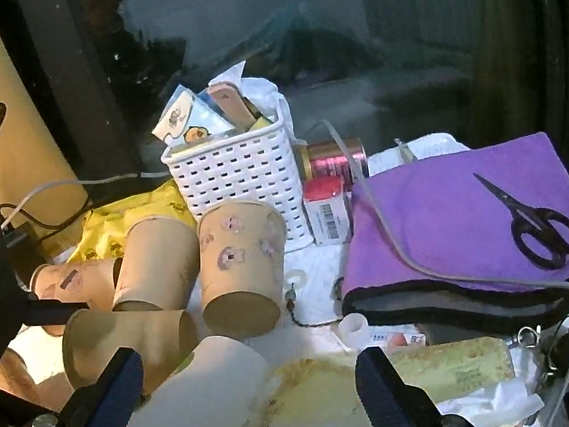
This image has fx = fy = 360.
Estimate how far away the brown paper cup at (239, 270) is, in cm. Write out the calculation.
True size: about 5.6 cm
Opposite edges: (200, 270), (282, 270)
Size in pixels = 282 - 200 = 82 px
Distance = focal length * true size / size in pixels = 360 * 5.6 / 82 = 24.6 cm
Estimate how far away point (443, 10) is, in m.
0.451
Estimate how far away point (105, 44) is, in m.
0.343
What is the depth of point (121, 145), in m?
0.380
